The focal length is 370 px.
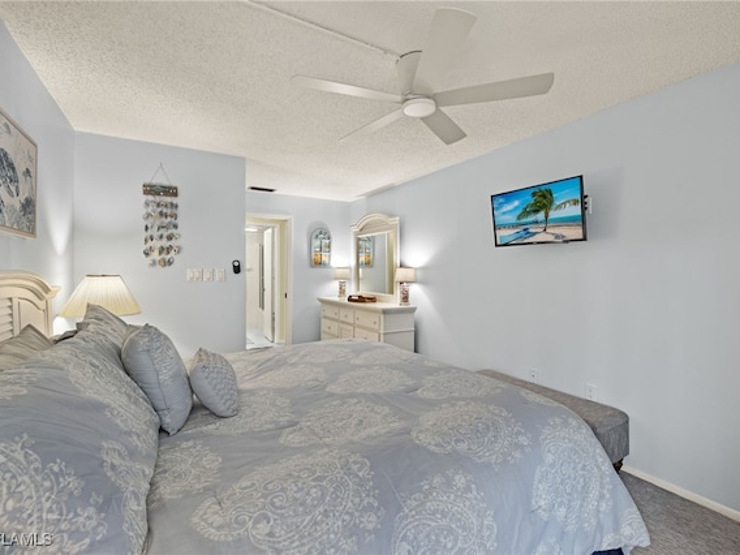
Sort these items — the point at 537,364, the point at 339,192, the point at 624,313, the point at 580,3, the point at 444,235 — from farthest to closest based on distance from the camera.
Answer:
the point at 339,192 > the point at 444,235 > the point at 537,364 > the point at 624,313 > the point at 580,3

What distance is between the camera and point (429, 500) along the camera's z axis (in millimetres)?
1053

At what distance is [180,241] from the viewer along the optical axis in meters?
3.44

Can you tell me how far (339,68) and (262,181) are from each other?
2.86 metres

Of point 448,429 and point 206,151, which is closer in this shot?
point 448,429

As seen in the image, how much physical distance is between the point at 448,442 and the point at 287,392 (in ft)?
2.67

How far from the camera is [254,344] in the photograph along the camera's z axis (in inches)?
251

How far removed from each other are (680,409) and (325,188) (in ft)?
14.1

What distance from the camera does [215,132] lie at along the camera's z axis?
3032mm

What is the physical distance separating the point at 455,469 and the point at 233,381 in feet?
3.19

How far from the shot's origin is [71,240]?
3.00 m

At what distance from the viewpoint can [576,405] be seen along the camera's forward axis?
250 centimetres

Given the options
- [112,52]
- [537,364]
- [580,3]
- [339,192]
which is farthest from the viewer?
[339,192]

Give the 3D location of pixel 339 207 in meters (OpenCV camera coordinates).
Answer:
(-0.48, -1.11, 5.85)

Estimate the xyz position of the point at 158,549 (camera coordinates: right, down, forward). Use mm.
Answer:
(-465, 598, 818)

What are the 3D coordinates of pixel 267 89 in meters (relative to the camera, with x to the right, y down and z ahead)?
(-0.64, -1.19, 2.32)

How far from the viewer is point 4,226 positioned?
165 centimetres

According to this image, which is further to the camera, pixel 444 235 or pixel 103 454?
pixel 444 235

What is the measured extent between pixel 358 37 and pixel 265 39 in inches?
18.6

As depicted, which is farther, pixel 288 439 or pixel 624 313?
pixel 624 313

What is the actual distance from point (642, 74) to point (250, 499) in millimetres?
2841

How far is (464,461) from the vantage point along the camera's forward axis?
46.1 inches

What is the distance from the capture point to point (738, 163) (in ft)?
6.41
